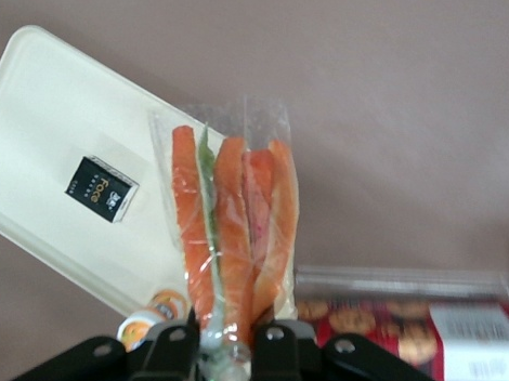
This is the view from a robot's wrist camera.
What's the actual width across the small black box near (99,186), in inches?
Approx. 2.9 inches.
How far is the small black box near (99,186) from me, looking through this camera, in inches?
Approx. 19.8 inches.
